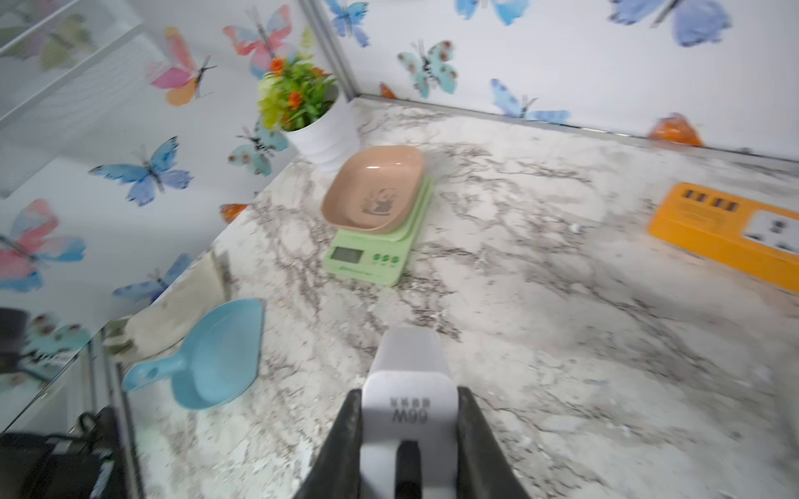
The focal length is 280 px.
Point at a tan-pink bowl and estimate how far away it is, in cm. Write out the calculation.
Location: (370, 196)
Edges: (357, 231), (390, 146)
Size in pixels = sqrt((390 - 357)**2 + (231 - 146)**2) = 91 px
Actual size ~ 13.2 cm
Distance from the camera = focal length * actual size / size in pixels = 280 * 13.2 / 91 = 40.6 cm
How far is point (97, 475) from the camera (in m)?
0.36
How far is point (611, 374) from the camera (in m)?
0.25
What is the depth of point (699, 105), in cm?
32.3
